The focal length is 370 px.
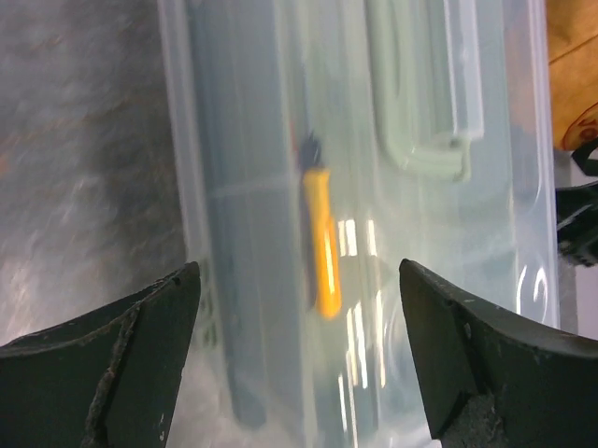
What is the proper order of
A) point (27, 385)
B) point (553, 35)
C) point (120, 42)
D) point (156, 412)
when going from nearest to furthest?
point (27, 385)
point (156, 412)
point (120, 42)
point (553, 35)

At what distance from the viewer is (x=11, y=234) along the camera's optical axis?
0.259 meters

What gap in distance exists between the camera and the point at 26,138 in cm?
26.4

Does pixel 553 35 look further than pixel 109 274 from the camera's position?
Yes

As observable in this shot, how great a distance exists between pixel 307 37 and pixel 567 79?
48.3 centimetres

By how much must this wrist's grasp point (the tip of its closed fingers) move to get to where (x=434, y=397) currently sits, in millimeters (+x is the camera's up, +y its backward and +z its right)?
(-33, 38, 42)

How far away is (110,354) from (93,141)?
257 millimetres

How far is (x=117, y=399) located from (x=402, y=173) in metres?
0.177

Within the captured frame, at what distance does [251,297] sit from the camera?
20.1cm

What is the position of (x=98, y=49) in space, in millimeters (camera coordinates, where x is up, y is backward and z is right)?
(139, -287, -163)

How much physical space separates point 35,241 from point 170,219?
97mm

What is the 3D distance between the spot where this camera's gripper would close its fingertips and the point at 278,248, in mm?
51

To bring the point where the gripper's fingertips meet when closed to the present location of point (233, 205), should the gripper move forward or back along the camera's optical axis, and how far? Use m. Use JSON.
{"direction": "forward", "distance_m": 0.053}

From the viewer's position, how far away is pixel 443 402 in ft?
0.341

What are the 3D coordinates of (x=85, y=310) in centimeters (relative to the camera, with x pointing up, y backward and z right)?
(-6.7, -28.3, -17.1)

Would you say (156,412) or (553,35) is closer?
(156,412)

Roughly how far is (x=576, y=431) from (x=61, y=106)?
13.28 inches

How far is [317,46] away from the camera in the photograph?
0.654 feet

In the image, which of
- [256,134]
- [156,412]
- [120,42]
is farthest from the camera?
[120,42]

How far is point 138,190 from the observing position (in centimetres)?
30.2

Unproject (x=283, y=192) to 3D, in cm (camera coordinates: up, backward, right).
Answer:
(1.7, -19.7, -1.1)

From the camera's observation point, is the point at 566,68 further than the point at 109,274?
Yes

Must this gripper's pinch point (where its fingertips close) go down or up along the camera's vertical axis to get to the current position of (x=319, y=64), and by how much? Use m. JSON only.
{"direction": "up", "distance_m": 0.108}

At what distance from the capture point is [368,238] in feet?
0.696

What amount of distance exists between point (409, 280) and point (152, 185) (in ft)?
0.805

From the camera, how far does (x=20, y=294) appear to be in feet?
0.858

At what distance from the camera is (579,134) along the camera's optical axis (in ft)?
1.938
